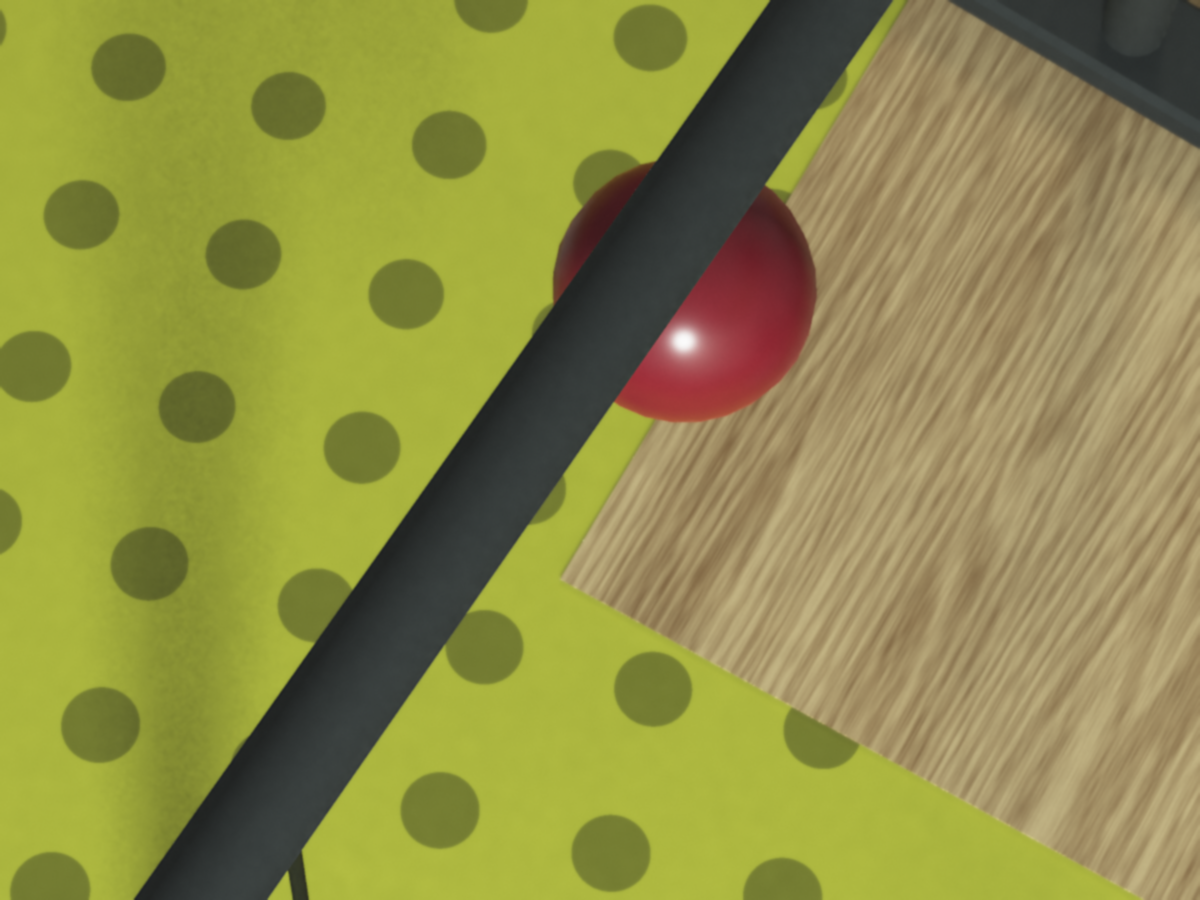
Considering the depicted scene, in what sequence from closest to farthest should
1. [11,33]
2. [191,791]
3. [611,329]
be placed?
1. [611,329]
2. [191,791]
3. [11,33]

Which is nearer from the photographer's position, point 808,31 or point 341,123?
point 808,31

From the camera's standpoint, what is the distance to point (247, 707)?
3.261 ft

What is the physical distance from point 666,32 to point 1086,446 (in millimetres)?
151

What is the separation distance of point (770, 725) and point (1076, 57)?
18.9 centimetres

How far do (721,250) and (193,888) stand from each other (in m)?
0.135

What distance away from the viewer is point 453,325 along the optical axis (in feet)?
3.375

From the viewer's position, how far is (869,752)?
3.264 feet

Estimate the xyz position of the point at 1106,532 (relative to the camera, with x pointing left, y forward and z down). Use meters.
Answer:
(-0.123, 1.015, 0.020)

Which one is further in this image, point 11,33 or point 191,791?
point 11,33

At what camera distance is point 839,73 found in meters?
0.648

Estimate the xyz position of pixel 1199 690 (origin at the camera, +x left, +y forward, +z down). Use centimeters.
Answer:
(-14.4, 100.2, 5.8)

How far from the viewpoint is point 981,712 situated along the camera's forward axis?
0.998m

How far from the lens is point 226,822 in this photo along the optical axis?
597 millimetres

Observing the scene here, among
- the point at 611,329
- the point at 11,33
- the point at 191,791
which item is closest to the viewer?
the point at 611,329

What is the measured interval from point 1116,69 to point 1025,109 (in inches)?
1.00

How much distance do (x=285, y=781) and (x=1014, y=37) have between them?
1.652 feet

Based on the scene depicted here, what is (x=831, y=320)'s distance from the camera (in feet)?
3.384

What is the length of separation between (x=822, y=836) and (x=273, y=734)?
0.400 m

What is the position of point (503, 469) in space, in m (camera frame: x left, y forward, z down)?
(0.014, 0.617, 0.003)

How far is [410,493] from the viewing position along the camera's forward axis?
101.4cm

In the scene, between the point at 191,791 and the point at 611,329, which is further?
the point at 191,791

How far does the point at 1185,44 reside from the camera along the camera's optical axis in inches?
41.22
